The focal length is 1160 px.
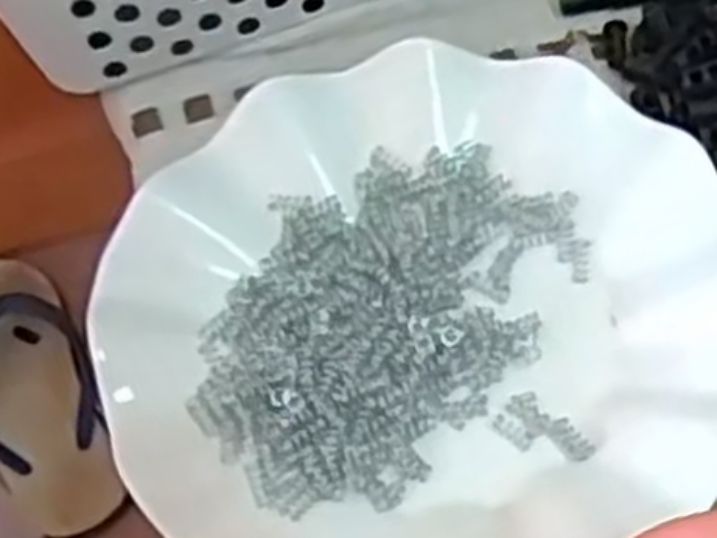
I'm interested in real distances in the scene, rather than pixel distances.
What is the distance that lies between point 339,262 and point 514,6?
0.117 meters

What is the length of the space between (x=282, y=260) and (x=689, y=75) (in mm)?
139

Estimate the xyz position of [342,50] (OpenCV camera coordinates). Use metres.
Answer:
(-0.004, -0.074, 0.417)

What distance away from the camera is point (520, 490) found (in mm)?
317

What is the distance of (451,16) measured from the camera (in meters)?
0.412

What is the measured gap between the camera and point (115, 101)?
41.5 cm

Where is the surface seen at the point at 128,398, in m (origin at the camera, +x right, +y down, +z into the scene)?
(-0.062, 0.036, 0.330)

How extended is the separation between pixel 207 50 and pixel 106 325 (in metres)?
0.113

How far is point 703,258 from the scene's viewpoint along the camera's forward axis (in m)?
0.336

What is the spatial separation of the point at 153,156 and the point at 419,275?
10.4 cm

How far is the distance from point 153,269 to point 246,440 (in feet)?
0.196

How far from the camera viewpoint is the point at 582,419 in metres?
0.326

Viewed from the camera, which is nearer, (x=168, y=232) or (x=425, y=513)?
(x=425, y=513)

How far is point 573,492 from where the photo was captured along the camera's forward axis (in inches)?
12.25

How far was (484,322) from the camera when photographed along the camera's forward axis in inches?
13.58

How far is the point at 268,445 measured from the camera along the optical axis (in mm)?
328

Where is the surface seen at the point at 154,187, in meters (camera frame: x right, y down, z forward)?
(-0.058, -0.023, 0.363)

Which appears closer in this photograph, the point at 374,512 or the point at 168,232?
the point at 374,512

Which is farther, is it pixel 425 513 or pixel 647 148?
pixel 647 148

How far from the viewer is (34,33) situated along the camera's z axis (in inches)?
15.21

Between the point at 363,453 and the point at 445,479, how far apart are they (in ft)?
0.080
